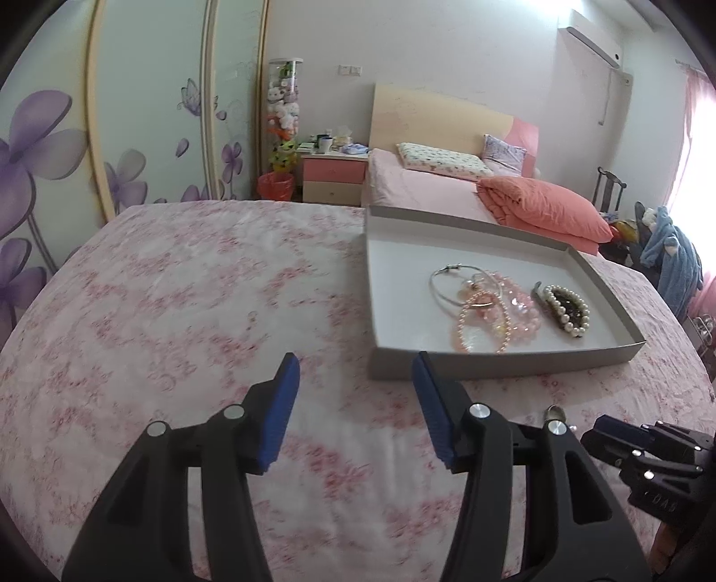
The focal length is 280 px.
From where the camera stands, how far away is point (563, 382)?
7.14 inches

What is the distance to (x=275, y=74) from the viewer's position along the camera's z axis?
146.3cm

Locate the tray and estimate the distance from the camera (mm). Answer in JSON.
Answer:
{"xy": [492, 250], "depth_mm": 329}

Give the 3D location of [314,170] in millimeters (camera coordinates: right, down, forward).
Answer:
(-298, -857, 1797)

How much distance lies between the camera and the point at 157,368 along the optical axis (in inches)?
6.15

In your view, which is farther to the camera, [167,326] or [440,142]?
[440,142]

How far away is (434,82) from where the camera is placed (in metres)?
1.63

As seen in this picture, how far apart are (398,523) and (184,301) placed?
0.23 meters

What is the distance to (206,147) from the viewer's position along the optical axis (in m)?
1.15

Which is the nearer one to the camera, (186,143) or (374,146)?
(186,143)

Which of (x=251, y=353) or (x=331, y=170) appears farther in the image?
(x=331, y=170)

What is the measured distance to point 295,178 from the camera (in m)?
1.90

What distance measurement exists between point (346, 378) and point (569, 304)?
0.827 feet

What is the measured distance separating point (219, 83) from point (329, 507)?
5.705 feet

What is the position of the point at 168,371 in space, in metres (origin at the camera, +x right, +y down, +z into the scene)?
(-0.135, 0.057, 0.157)

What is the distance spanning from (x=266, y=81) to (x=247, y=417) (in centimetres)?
228.6

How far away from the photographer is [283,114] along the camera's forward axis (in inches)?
64.15

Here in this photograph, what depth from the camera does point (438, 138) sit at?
187.4 centimetres
